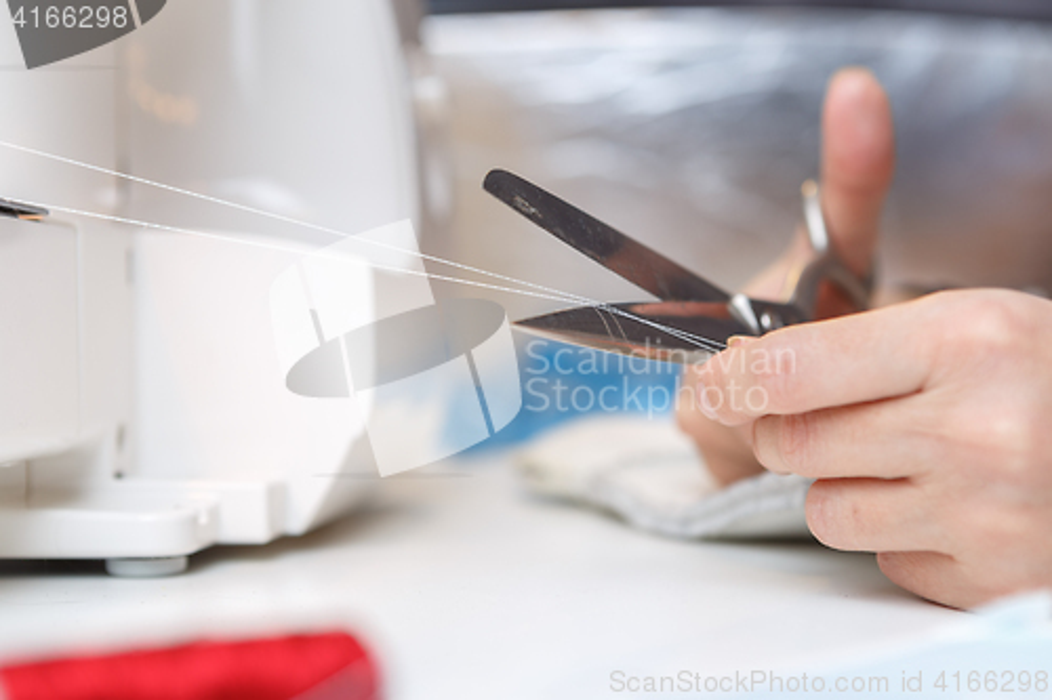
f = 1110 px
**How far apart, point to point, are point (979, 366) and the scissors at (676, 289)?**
Measured point to point, point (979, 366) and the scissors at (676, 289) are 9.8cm apart.

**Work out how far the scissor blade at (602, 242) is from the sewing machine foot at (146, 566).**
The estimated distance from the sewing machine foot at (146, 566) to the scissor blade at (602, 242) is 17.9cm.

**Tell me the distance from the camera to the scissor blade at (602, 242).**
Relative to the camera, the scissor blade at (602, 242) sits at a depth of 34.1cm.

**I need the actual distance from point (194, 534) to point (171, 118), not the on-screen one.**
A straight line from point (194, 534) to point (171, 118) would be 14.8cm long.

